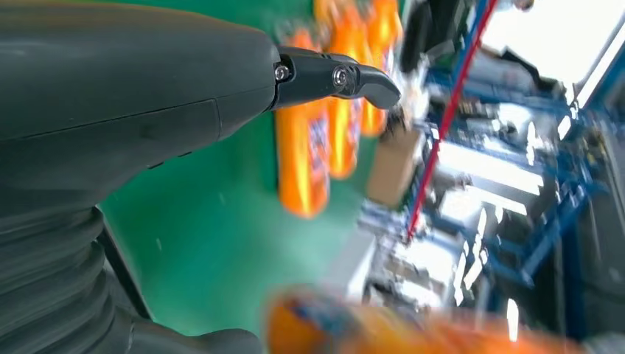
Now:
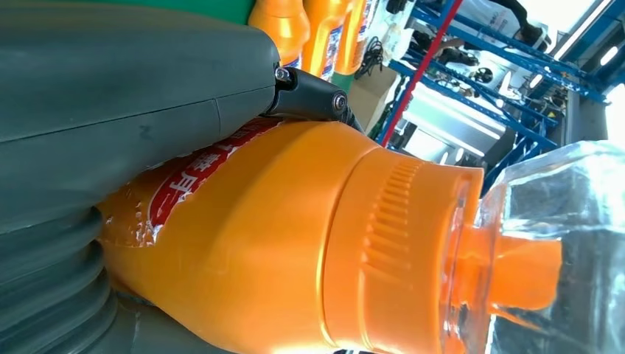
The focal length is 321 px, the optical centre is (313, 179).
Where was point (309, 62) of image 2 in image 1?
[335, 121]
